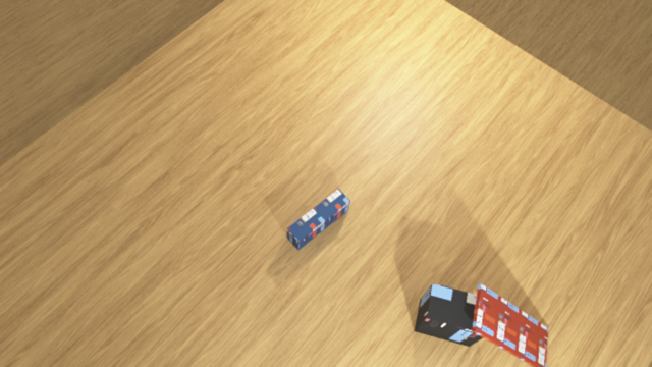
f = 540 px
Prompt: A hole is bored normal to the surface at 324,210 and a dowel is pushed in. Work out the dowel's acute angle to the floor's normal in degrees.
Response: 0°

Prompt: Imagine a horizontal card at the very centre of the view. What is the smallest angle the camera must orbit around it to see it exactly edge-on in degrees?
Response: 63°

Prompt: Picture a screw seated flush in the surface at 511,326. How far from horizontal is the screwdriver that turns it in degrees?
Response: 52°

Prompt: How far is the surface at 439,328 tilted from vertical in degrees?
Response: 0°

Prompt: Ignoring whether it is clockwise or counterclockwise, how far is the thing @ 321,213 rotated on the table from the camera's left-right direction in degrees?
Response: 41°

